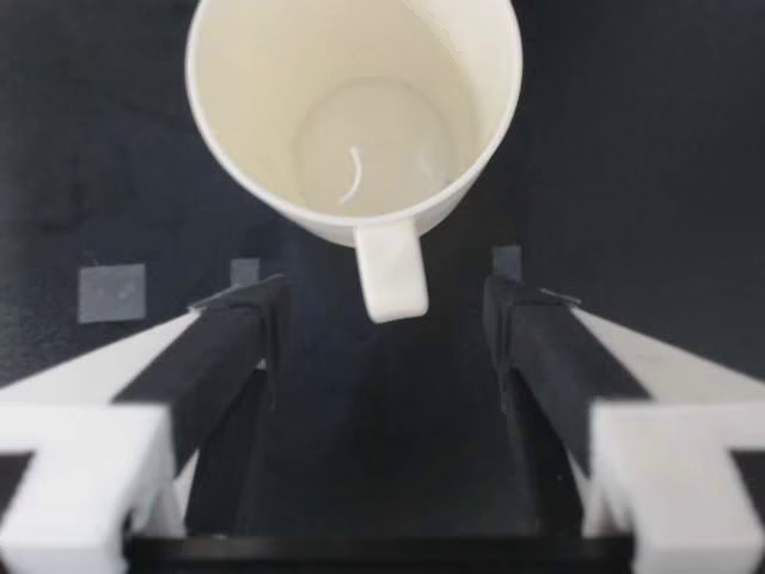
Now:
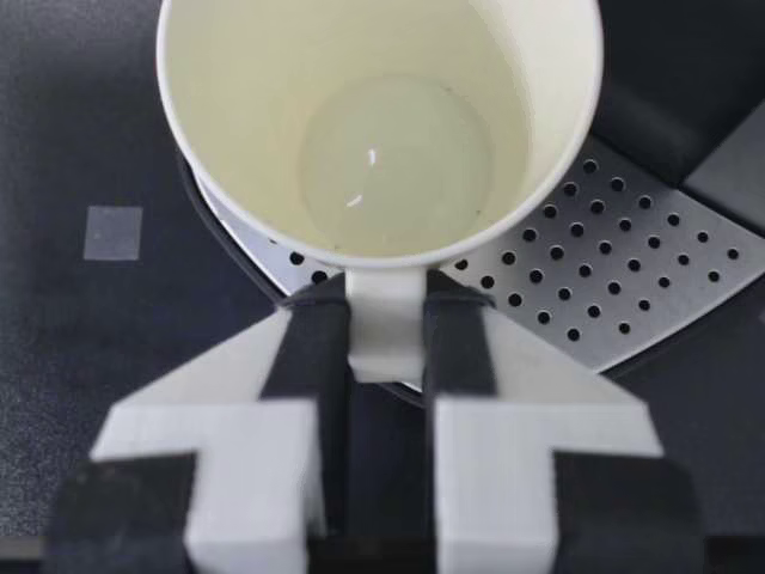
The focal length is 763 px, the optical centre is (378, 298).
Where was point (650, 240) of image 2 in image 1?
out of view
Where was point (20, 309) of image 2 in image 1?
out of view
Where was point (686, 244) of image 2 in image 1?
out of view
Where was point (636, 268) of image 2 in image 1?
out of view
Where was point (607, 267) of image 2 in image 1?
out of view
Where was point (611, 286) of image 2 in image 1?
out of view
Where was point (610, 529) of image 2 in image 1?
on the gripper
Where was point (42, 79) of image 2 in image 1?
out of view
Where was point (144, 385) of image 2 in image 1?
out of view
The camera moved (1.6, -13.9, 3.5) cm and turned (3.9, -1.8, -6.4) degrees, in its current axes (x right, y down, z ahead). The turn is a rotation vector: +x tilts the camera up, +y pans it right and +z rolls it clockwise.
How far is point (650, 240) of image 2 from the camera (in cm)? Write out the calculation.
Match in image 1: out of view, so can't triangulate
Depth ≈ 21.5 cm
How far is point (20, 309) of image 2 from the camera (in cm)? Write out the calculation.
Match in image 1: out of view, so can't triangulate
Depth ≈ 25.5 cm
